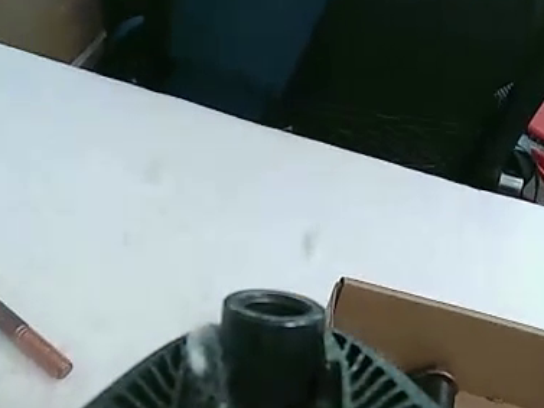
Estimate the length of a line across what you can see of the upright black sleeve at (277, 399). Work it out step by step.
True span: about 2.0 cm
Endpoints: (219, 394), (318, 403)
Span in pixels = sqrt((318 - 219)^2 + (403 - 394)^2) = 99 px
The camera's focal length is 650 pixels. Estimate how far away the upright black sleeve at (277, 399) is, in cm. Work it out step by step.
Depth = focal length * true span / span in pixels = 650 * 2.0 / 99 = 13.1 cm
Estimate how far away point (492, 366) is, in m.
0.328
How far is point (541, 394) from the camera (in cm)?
33.6
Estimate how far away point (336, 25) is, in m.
0.649
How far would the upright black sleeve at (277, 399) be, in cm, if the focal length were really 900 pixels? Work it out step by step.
Depth = focal length * true span / span in pixels = 900 * 2.0 / 99 = 18.2 cm
